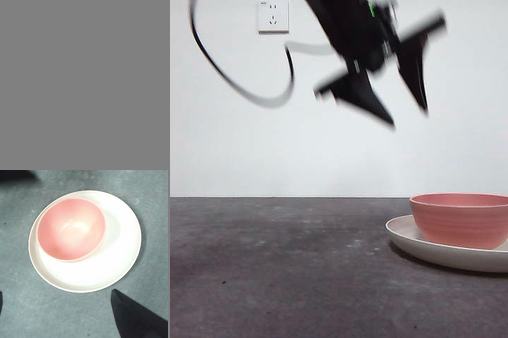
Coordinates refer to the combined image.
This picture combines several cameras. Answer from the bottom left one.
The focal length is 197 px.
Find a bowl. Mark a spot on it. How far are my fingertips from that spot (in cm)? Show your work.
Where the fingertips would meet: at (58, 296), depth ≈ 12.3 cm
Bowl: at (70, 229), depth ≈ 40.0 cm
Forward = object depth - fingertip depth = 40.0 - 12.3 = 27.7 cm
Right of the fingertips ≈ 2.8 cm
Down from the fingertips ≈ -6.8 cm
Total distance = √(forward² + right² + down²) = √(27.7² + 2.8² + (-6.8)²) = 28.7 cm
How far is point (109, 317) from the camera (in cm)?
31.6
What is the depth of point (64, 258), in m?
0.35
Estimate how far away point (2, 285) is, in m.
0.38
